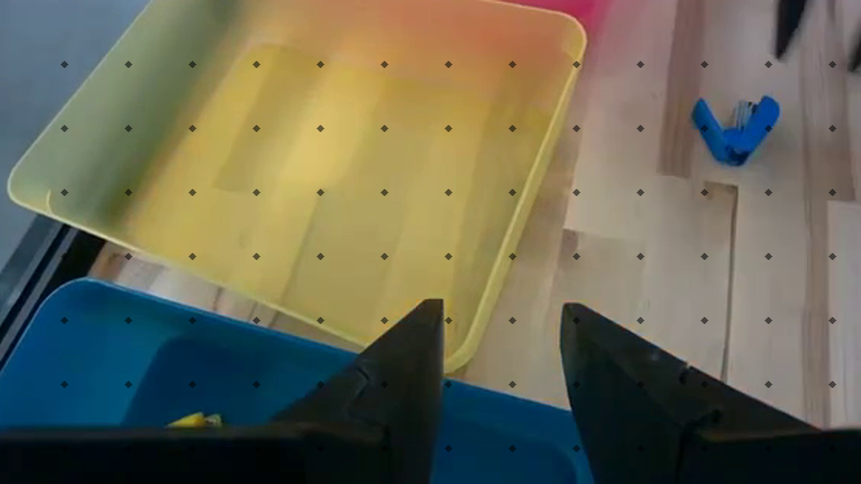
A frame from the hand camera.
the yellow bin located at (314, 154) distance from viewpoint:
31.2cm
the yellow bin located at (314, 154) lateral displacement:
left by 10.0cm
